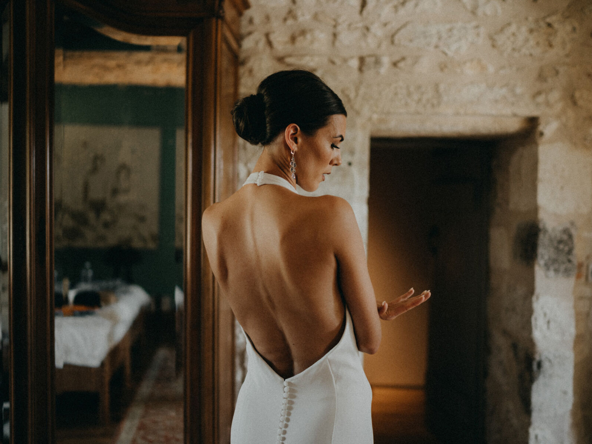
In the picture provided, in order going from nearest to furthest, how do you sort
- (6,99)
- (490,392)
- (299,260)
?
(299,260) → (6,99) → (490,392)

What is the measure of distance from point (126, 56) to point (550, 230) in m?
2.55

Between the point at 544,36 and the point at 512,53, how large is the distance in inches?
8.0

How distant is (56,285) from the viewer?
5.68ft

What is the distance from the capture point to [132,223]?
2308 millimetres

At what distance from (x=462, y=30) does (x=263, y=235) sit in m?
1.92

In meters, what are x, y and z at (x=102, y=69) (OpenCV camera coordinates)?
(-1.01, -0.80, 2.02)

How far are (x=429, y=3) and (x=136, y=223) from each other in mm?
2135

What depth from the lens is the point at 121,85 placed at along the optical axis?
215 centimetres

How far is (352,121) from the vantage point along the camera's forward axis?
87.9 inches

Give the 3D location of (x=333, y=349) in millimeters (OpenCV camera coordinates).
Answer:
(107, 363, 1088)

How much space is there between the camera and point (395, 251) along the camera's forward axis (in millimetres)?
4177

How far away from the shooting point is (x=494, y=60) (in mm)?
2203

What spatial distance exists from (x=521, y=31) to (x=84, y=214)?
2720mm

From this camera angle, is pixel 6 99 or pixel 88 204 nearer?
pixel 6 99

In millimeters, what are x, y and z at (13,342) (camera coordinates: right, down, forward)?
(-1203, 512, 1645)

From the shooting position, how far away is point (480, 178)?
266cm

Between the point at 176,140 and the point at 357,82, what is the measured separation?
3.54 feet

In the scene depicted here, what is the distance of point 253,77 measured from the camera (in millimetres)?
2246

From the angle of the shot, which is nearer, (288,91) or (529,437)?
(288,91)

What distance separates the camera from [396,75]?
7.33 ft

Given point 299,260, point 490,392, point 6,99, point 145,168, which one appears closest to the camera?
point 299,260
